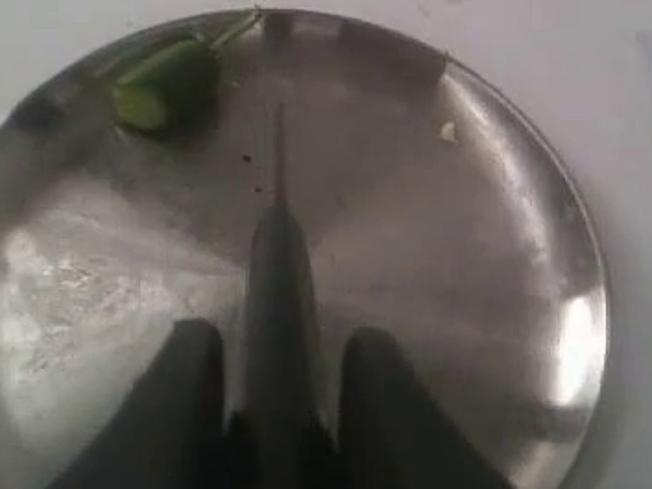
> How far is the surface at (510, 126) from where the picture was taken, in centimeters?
The camera is 40.6 centimeters from the surface at (510, 126).
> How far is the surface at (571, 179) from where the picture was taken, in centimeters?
The camera is 39.7 centimeters from the surface at (571, 179).
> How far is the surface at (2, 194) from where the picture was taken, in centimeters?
The camera is 38.1 centimeters from the surface at (2, 194).
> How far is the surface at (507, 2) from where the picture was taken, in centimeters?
The camera is 46.5 centimeters from the surface at (507, 2).
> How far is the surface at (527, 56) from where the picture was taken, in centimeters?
The camera is 44.5 centimeters from the surface at (527, 56).
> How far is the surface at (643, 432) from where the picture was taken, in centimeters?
The camera is 35.2 centimeters from the surface at (643, 432).
